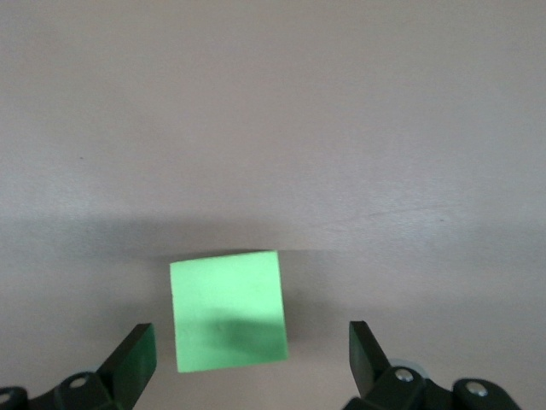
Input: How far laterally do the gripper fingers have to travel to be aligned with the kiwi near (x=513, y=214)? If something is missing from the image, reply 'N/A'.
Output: N/A
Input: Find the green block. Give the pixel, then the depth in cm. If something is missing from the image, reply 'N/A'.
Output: (x=228, y=310), 18.3 cm
